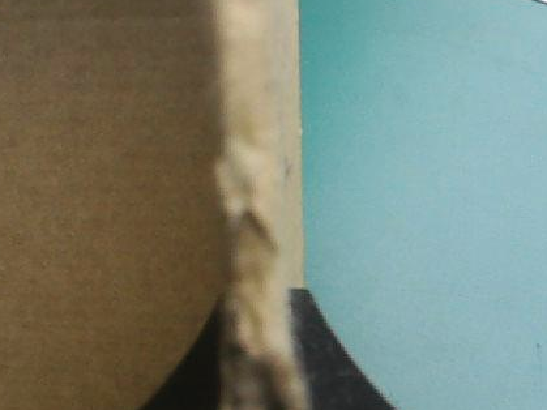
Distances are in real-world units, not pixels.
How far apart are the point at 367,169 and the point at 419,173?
31 mm

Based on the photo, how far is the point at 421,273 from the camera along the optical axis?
36.8 centimetres

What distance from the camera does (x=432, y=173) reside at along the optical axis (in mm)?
389

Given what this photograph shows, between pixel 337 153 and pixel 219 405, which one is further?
pixel 337 153

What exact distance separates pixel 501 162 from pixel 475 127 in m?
0.03

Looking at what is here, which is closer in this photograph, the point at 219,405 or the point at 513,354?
the point at 219,405

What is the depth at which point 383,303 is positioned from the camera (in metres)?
0.36

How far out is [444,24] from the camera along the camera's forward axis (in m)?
0.43

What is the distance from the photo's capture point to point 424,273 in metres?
0.37

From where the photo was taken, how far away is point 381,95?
40.9 cm

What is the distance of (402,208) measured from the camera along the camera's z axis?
382 mm

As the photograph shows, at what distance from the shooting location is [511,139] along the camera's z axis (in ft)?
1.29

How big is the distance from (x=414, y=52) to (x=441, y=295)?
159 millimetres

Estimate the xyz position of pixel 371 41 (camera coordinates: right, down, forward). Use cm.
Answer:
(6.5, -10.9, 42.4)

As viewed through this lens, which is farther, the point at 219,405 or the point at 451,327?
the point at 451,327

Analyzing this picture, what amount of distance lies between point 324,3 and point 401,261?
187 millimetres

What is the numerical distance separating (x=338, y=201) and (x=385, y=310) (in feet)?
0.22

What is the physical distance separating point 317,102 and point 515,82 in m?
0.12

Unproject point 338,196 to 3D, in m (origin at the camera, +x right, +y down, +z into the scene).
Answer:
(0.039, -0.005, 0.386)

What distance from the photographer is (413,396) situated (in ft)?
1.14

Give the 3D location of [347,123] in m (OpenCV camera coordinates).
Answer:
(0.047, -0.051, 0.404)
